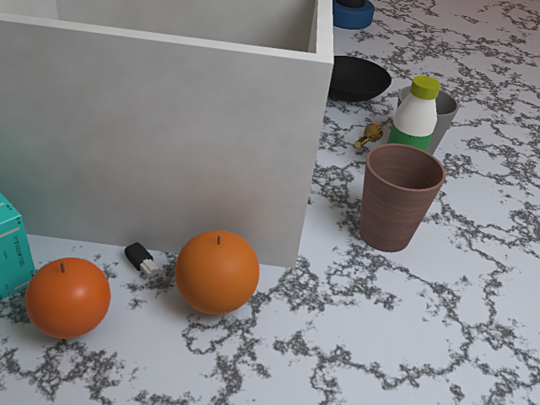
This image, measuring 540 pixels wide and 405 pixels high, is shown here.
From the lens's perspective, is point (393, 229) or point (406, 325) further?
point (393, 229)

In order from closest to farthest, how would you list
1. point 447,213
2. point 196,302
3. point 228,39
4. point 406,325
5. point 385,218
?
point 196,302 < point 406,325 < point 385,218 < point 228,39 < point 447,213

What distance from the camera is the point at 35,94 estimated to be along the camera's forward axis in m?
0.441

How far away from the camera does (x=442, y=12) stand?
1160 millimetres

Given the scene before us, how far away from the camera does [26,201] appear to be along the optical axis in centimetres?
51.5

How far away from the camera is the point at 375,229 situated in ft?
1.834

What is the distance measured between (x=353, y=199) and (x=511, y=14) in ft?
2.655

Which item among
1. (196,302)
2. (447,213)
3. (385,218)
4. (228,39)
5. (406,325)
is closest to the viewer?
(196,302)

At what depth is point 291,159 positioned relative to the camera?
461 millimetres

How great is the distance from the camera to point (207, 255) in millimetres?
453

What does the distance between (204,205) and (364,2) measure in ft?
2.275

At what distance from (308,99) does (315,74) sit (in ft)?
0.072

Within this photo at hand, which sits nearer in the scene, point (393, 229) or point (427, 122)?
point (393, 229)

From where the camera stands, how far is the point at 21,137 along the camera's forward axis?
0.469m

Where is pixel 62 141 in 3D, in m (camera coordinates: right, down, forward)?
(-0.178, -0.052, 0.468)

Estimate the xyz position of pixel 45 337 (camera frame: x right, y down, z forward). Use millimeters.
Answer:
(-186, 112, 455)

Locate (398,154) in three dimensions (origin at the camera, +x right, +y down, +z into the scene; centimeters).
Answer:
(13.4, -5.0, 57.2)

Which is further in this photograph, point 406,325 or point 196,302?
point 406,325

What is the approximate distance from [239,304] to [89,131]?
193 millimetres

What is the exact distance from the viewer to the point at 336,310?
1.666ft

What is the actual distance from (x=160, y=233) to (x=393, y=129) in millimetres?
286

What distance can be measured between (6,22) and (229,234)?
0.781 ft

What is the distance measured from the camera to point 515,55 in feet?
3.346
